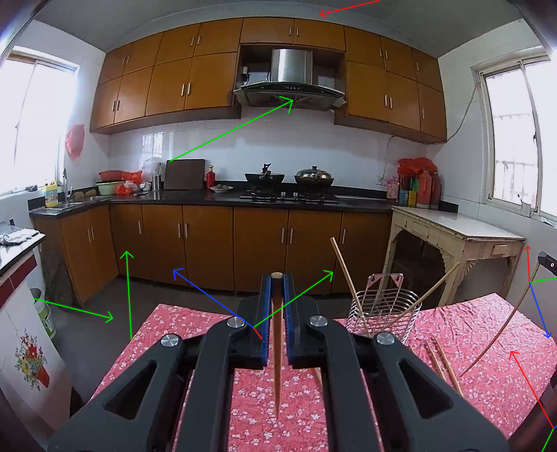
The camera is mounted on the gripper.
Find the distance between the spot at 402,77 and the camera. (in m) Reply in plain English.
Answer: 1.34m.
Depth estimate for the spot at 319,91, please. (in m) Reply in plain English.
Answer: It's about 1.34m away.
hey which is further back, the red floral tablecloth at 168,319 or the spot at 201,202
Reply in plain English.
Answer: The spot at 201,202 is further away.
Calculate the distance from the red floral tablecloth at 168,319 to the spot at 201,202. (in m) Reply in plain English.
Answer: Straight line: 1.09m.
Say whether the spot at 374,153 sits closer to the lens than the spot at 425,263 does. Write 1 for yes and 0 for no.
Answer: 0
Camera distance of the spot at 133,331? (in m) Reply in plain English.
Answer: I'd say 0.97m.
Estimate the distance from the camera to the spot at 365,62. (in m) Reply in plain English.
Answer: Close to 1.32m.
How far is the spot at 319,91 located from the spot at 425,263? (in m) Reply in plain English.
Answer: 1.45m or so.
